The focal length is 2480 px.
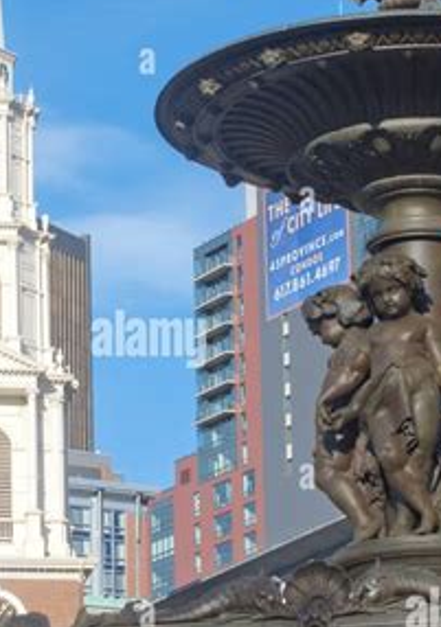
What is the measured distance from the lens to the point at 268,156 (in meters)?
13.7

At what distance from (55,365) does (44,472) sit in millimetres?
3413

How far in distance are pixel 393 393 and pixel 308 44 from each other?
1816 millimetres

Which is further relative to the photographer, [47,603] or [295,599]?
[47,603]

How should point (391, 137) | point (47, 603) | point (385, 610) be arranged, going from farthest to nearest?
1. point (47, 603)
2. point (391, 137)
3. point (385, 610)

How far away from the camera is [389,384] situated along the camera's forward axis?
12039mm

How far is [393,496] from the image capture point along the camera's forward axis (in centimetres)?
1197

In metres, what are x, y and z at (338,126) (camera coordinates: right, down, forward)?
(0.62, -0.98, 12.99)

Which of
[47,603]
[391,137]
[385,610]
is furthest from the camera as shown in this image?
[47,603]

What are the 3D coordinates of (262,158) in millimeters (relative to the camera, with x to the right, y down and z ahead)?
(230, -854, 13763)

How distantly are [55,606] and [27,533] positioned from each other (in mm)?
2513

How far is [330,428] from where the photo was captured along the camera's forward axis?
39.7ft

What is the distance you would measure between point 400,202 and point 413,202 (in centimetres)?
7

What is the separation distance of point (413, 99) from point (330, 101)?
17.5 inches

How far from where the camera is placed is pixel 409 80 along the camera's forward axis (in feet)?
41.3

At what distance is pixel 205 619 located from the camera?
11.2 meters

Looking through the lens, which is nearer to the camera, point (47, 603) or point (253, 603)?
point (253, 603)

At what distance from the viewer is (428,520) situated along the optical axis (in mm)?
11845

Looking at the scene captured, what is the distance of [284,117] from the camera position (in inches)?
518

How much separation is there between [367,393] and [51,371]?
6573 centimetres

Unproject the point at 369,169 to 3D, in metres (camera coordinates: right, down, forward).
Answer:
(0.78, -0.75, 13.10)

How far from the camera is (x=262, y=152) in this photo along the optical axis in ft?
44.9
